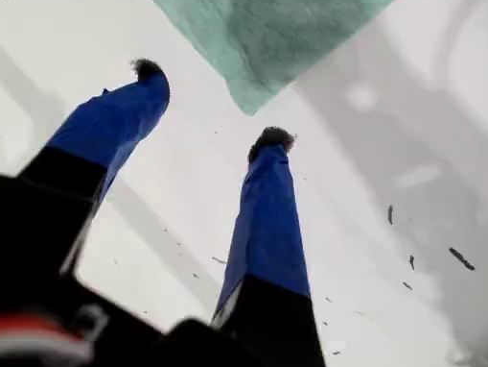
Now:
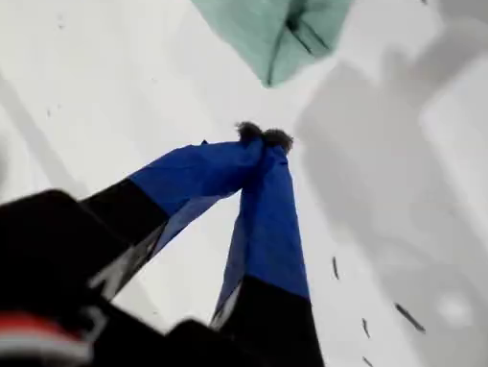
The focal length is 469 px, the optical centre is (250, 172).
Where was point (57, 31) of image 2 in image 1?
out of view
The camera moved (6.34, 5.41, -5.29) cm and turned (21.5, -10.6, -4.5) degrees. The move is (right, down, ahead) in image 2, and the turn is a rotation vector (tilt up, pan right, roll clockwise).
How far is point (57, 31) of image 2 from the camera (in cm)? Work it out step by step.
In image 1: out of view, so can't triangulate
Estimated depth ≈ 39.9 cm
